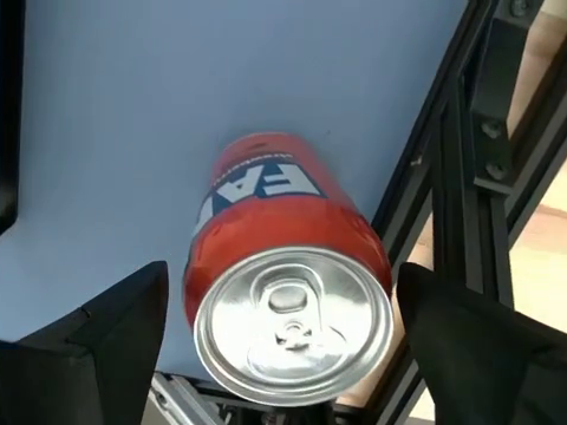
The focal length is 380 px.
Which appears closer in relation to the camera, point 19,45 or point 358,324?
point 358,324

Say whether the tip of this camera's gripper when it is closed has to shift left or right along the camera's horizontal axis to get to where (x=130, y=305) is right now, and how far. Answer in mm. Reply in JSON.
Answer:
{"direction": "left", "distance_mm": 32}

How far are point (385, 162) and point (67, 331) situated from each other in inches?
7.00

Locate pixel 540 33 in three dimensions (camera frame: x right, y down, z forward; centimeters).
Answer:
(11.5, -8.1, 18.1)

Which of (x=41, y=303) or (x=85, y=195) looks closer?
(x=85, y=195)

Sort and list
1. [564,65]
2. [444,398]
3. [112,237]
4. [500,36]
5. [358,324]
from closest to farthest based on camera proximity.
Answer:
[444,398] < [358,324] < [500,36] < [564,65] < [112,237]

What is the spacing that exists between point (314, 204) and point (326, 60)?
0.357 feet

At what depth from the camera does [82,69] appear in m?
0.177

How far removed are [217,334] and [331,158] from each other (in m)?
0.127

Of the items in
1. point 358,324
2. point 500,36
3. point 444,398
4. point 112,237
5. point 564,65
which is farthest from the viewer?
point 112,237

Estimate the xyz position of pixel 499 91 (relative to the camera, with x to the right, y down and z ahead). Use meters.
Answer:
(0.085, -0.048, 0.157)

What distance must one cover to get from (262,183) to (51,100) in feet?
0.443

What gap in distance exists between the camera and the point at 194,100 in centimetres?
18.8

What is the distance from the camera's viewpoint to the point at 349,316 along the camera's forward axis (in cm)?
10.5

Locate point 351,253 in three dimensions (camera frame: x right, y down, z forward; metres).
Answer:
(0.017, 0.010, 0.096)

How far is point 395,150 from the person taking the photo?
0.206 metres

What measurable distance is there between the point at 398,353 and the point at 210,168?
16.4 centimetres

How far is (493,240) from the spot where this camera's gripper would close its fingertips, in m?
0.061

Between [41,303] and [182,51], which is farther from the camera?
[41,303]

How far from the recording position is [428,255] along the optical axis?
0.225m

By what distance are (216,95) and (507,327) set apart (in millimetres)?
159

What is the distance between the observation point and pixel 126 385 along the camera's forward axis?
7.4cm

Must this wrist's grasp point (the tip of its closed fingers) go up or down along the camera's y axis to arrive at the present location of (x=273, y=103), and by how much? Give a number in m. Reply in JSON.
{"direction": "up", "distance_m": 0.074}

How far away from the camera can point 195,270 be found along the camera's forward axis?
102 mm

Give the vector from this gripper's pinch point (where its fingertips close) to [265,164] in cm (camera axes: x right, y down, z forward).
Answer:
(-0.8, -3.5, 2.2)

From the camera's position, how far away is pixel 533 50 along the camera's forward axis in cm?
18.4

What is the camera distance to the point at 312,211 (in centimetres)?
10.1
